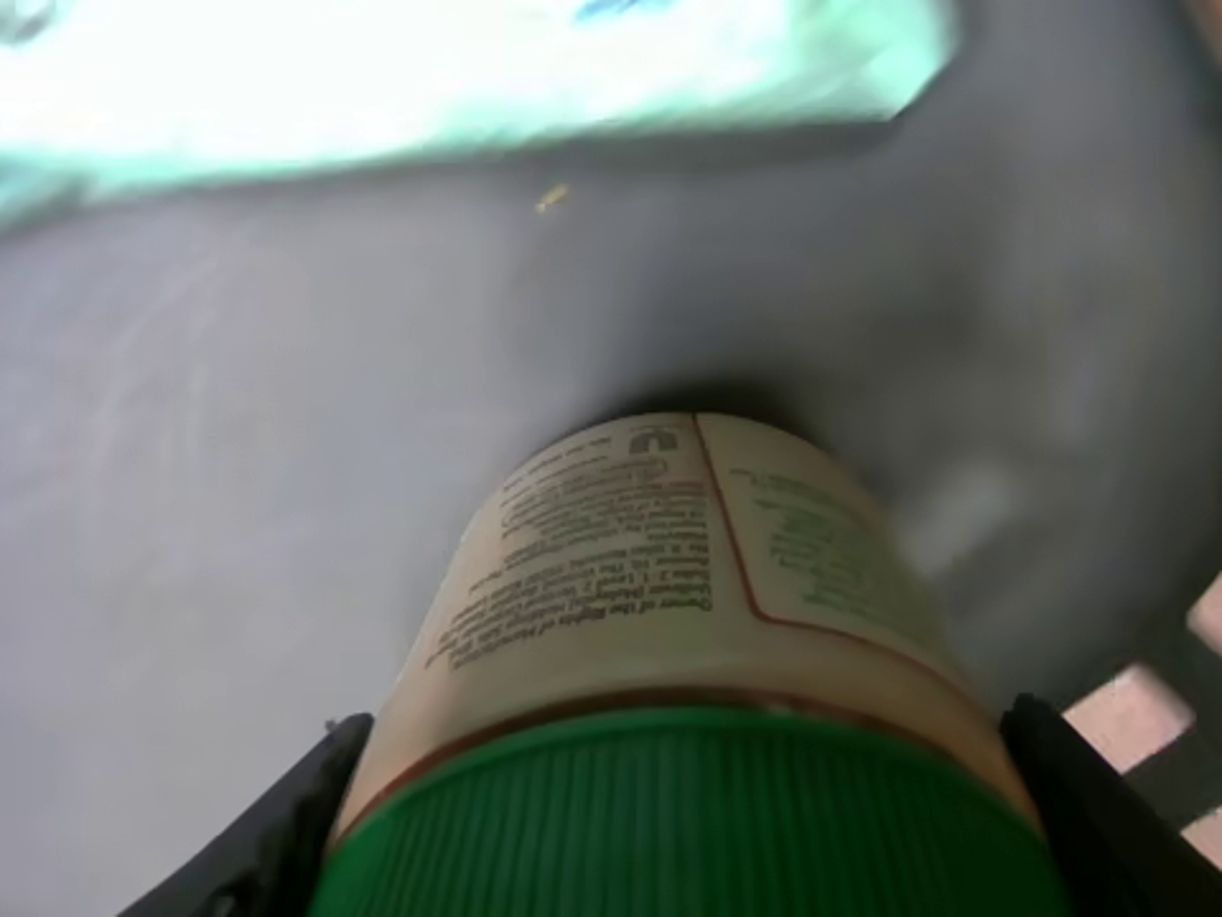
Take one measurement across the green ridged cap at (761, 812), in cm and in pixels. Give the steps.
Physical span ≈ 5.1 cm
Edge pixels: (375, 812), (1011, 812)
Span in pixels = 1011 - 375 = 636 px
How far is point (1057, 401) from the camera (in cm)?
13.2
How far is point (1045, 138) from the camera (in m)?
0.111
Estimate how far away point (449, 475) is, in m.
0.115
